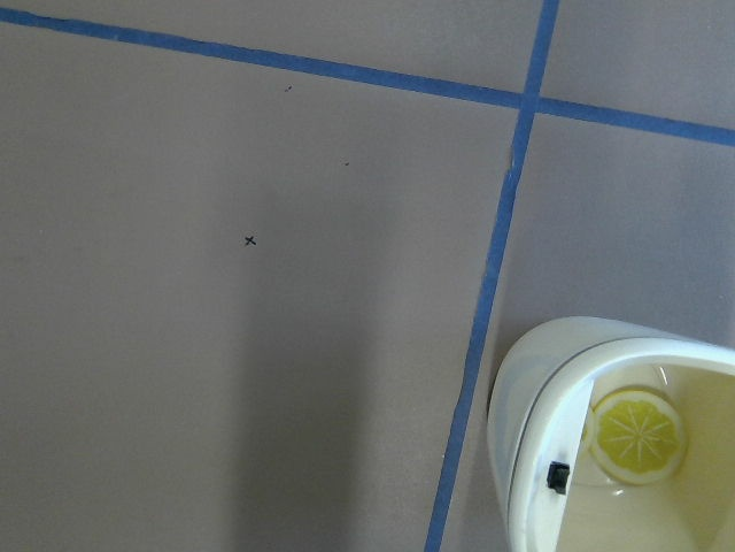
> How far does the camera sit from pixel [566, 193]? Roughly is fine.
Somewhere near 347mm.
> Need the farther of pixel [698, 531] and pixel [74, 476] from the camera.
It's pixel [74, 476].
> Tell me the distance from the viewpoint to pixel [144, 361]. Roughly is fine.
The camera is 380mm from pixel [144, 361].
> In three-dimensional space, how far apart are pixel [195, 344] and pixel [549, 78]? Roughly is fine.
They're about 299mm apart.
> does pixel [195, 344] sit further than 200mm away from the lens
yes
> What is the distance between the camera and pixel [549, 78]? Roughly is fine.
Looks like 345mm.
